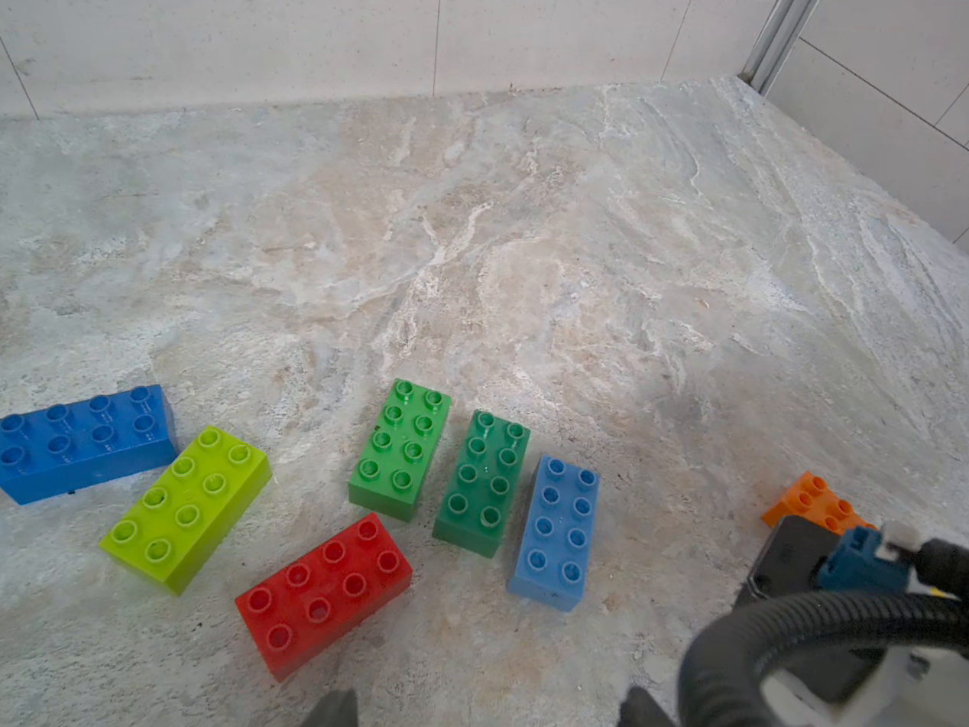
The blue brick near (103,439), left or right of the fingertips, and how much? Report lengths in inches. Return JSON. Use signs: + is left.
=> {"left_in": 6.5}
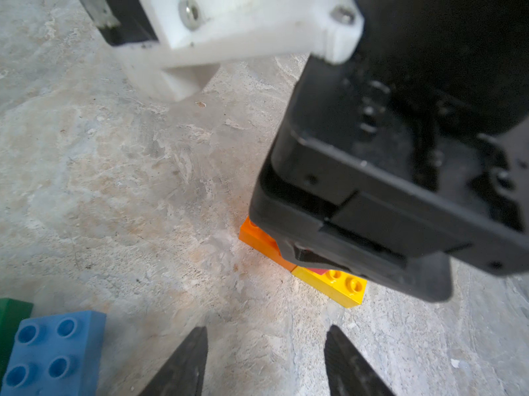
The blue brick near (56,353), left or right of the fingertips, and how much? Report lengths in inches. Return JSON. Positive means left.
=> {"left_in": 4.2}
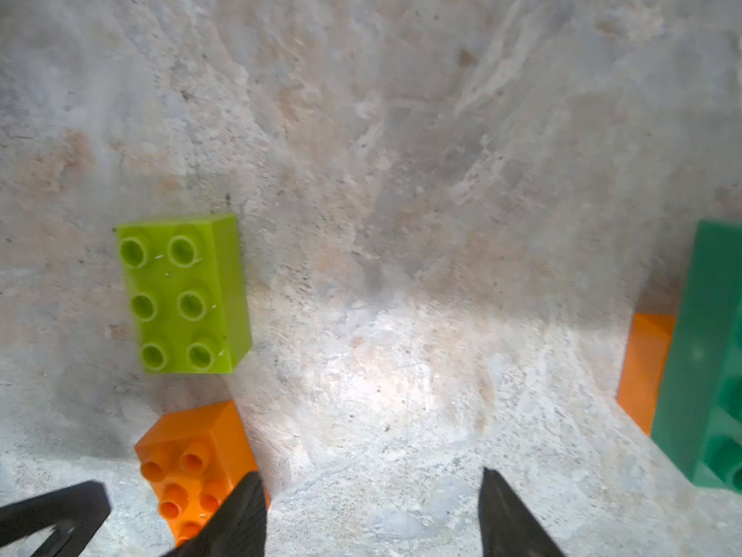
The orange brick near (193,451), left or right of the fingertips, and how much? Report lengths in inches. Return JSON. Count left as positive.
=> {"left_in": 2.4}
